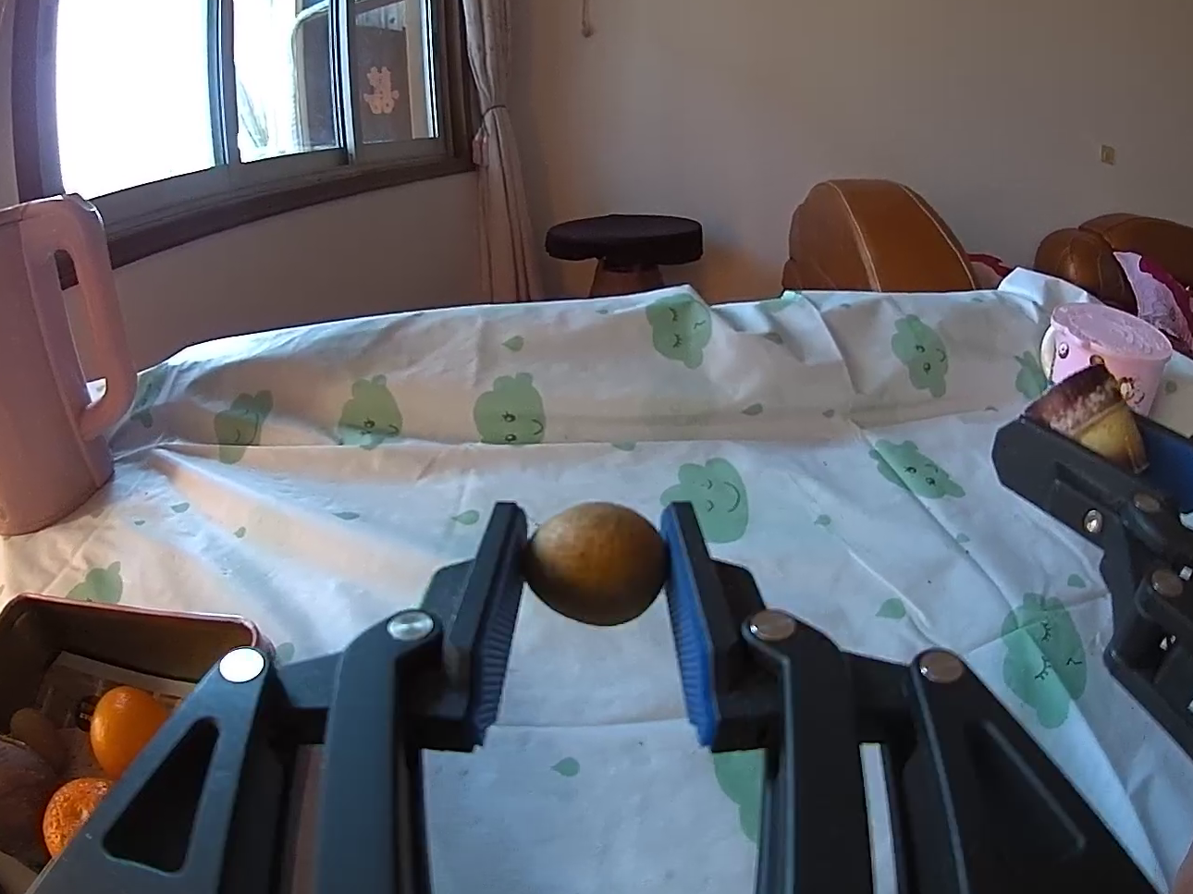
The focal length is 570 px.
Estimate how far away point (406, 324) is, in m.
0.376
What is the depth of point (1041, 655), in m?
0.148
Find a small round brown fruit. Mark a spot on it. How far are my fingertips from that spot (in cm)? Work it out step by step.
Where the fingertips would meet: at (591, 523), depth ≈ 13.1 cm
Small round brown fruit: at (597, 563), depth ≈ 9.9 cm
Forward = object depth − fingertip depth = 9.9 − 13.1 = -3.2 cm
Right of the fingertips ≈ 0.1 cm
Down from the fingertips ≈ -0.1 cm
Total distance = √(forward² + right² + down²) = √((-3.2)² + 0.1² + (-0.1)²) = 3.2 cm
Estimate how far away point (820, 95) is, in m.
2.007
